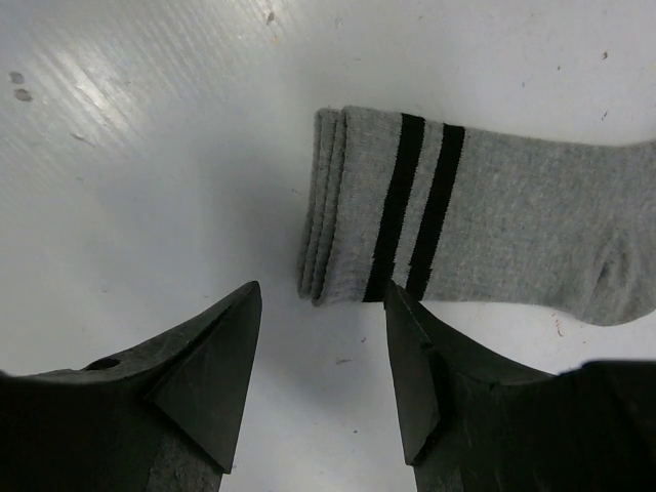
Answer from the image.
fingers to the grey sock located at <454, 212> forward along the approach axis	5cm
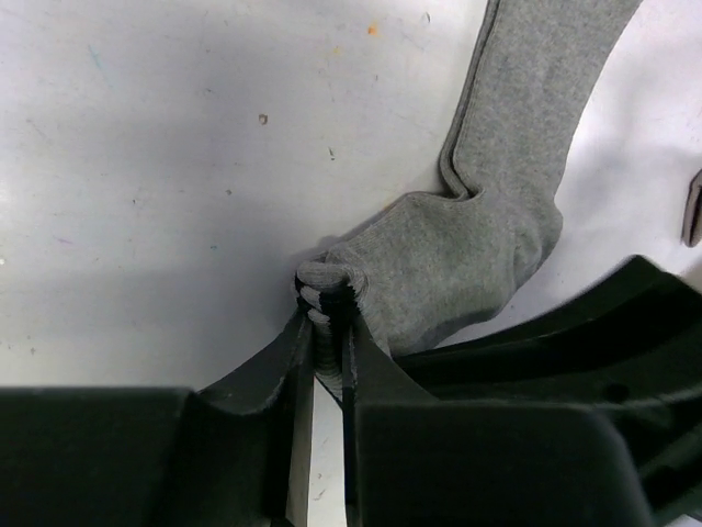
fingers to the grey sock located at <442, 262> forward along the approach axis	3cm
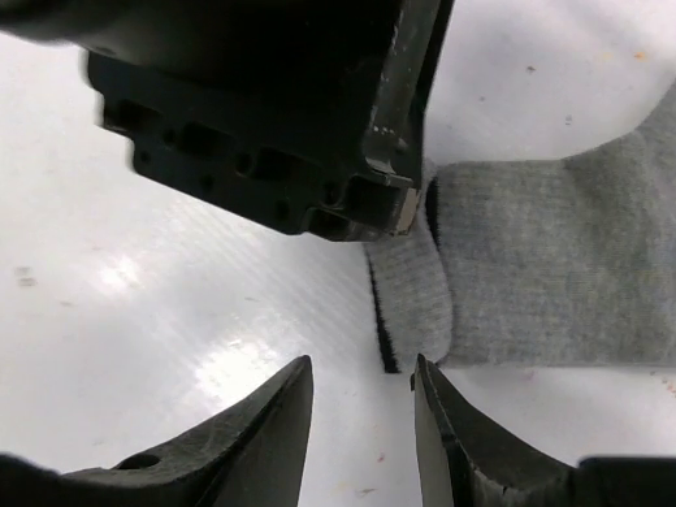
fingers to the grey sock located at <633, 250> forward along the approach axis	6cm
